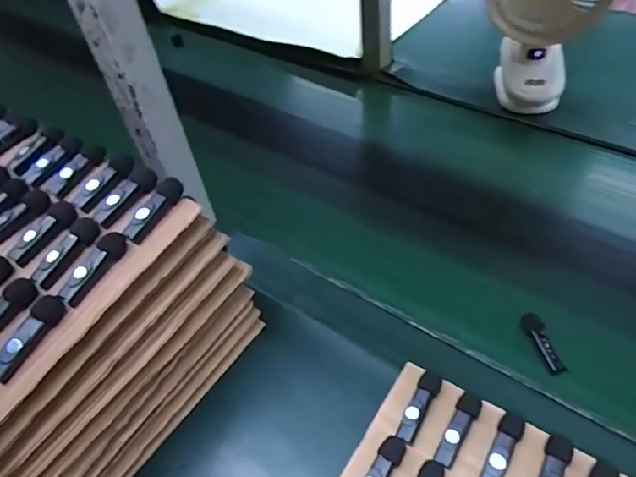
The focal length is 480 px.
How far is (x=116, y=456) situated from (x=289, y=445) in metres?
0.156

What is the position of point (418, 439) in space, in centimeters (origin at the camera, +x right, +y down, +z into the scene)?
(8.1, 16.3, 39.4)

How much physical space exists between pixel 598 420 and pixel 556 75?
0.497 metres

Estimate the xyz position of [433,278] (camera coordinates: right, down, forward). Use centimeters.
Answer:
(17.2, 6.0, 72.1)

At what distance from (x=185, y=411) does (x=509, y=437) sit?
30.0cm

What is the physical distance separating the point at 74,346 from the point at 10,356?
0.039 m

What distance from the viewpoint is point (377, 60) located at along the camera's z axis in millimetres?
815

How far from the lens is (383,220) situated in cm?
74.6

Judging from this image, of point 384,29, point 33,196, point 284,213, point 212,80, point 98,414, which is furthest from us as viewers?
point 212,80

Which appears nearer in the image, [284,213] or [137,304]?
[137,304]

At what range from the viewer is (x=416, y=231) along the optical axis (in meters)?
0.748

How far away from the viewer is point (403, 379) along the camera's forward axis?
428 millimetres

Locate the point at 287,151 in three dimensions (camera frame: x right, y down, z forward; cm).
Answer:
(-4.7, -13.5, 75.6)

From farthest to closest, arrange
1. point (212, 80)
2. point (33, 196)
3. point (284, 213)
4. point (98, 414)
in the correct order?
point (212, 80) > point (284, 213) > point (33, 196) > point (98, 414)

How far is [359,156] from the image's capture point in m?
0.837

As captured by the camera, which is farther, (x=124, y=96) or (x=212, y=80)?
(x=212, y=80)

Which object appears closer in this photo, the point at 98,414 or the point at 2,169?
the point at 98,414

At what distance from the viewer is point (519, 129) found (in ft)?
2.661

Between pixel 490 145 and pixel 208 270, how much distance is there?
0.578 m

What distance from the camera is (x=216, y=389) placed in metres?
0.501

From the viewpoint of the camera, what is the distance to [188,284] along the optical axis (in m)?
0.423

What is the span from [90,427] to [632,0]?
143.2cm

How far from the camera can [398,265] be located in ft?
2.363
